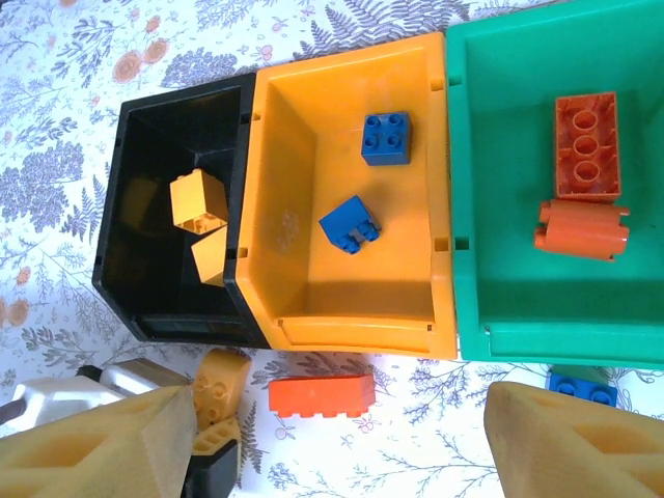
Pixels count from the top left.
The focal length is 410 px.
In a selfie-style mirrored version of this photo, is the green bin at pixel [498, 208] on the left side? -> Yes.
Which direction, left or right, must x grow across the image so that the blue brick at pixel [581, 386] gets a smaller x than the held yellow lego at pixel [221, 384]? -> Left.
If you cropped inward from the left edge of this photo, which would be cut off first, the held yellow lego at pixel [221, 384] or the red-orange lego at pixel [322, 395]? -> The held yellow lego.
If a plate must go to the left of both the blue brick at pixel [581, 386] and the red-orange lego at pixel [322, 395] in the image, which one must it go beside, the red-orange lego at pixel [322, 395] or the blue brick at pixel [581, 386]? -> The red-orange lego.
